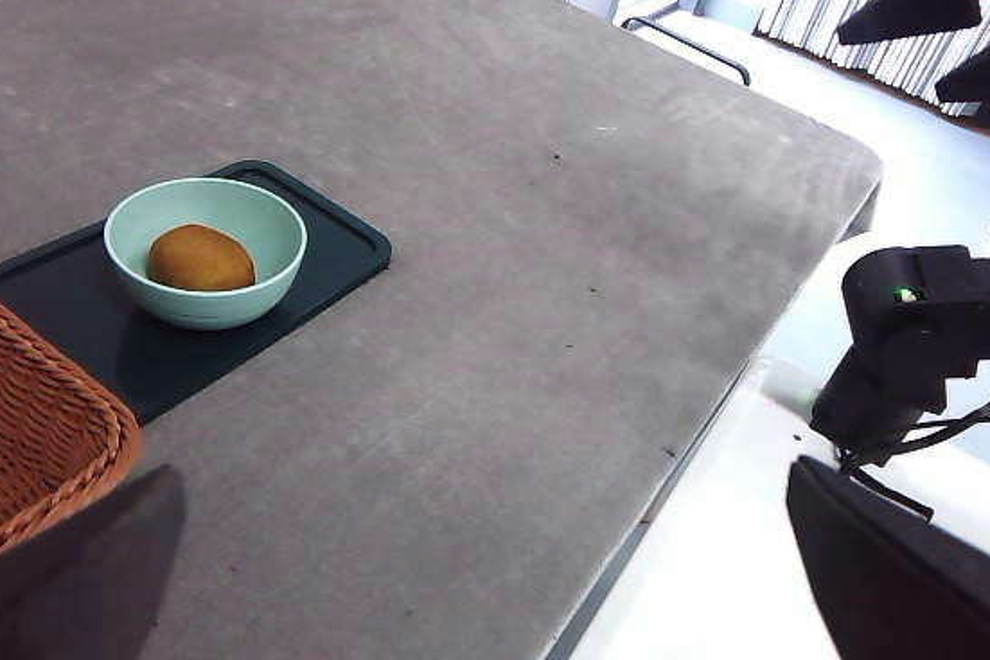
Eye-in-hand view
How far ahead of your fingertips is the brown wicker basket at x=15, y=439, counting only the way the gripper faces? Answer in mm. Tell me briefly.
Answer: 262 mm.
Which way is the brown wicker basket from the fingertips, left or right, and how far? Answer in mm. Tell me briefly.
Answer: Looks like 244 mm left.
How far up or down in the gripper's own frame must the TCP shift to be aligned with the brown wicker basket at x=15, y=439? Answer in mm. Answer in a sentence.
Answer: You'd move 150 mm down.
